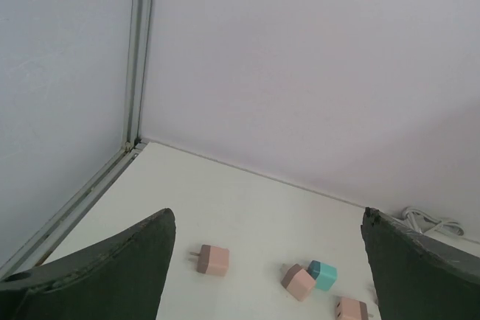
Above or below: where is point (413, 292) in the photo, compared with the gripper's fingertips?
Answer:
Below
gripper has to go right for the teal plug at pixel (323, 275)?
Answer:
Yep
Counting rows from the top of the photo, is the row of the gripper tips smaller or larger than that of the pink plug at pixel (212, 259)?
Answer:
Smaller
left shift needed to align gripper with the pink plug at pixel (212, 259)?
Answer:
Yep
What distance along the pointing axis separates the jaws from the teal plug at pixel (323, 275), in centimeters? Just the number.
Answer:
12.8
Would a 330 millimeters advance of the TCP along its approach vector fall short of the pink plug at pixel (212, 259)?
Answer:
Nope
